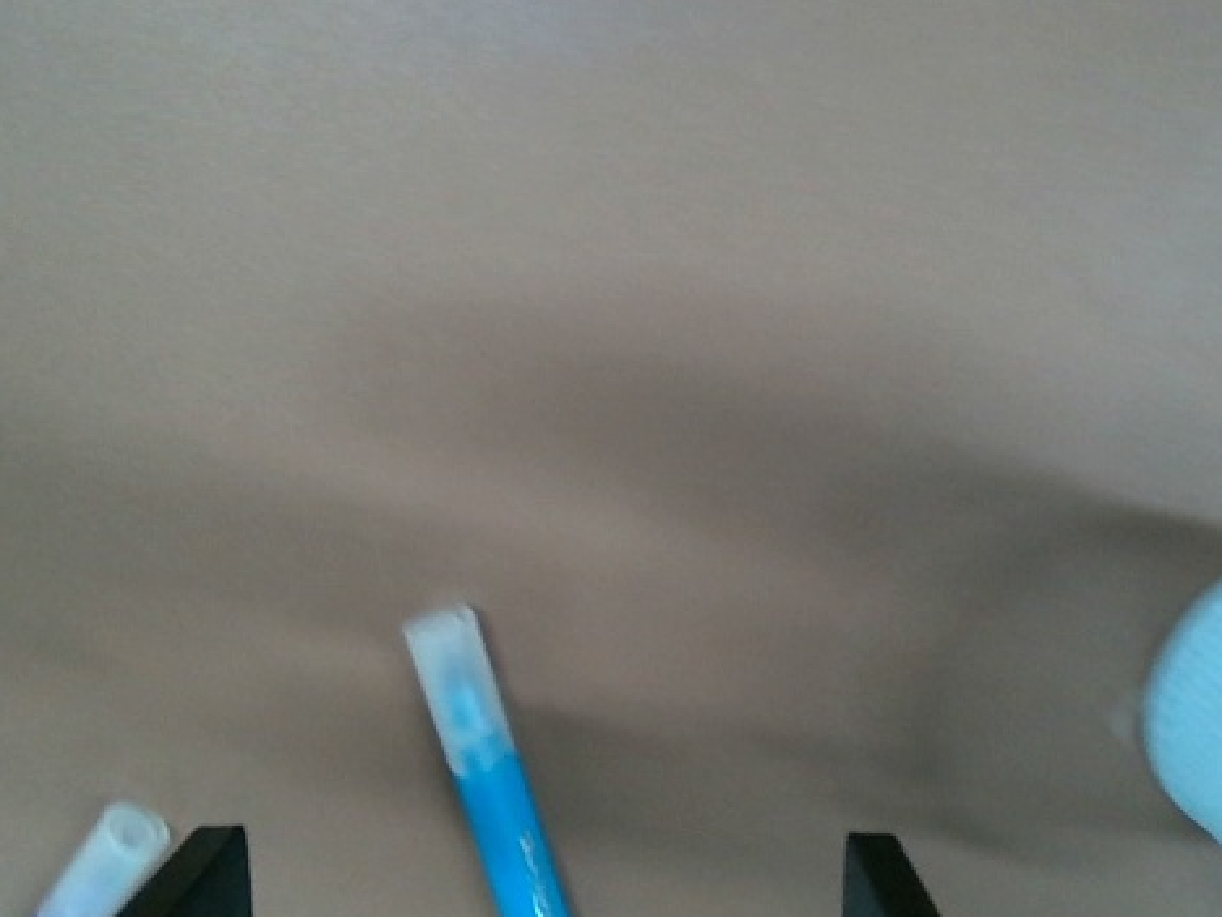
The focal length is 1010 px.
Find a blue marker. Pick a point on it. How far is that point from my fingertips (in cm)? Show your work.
Where the fingertips would meet: pixel (558, 858), depth ≈ 16.4 cm
Blue marker: pixel (515, 876), depth ≈ 23.6 cm
Forward = object depth - fingertip depth = 23.6 - 16.4 = 7.2 cm
Right of the fingertips ≈ -1.5 cm
Down from the fingertips ≈ 3.1 cm
Distance = sqrt(forward^2 + right^2 + down^2) = sqrt(7.2^2 + (-1.5)^2 + 3.1^2) = 8.0 cm
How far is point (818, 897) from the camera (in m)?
0.248
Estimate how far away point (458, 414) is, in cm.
21.3
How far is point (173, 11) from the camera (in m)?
0.189
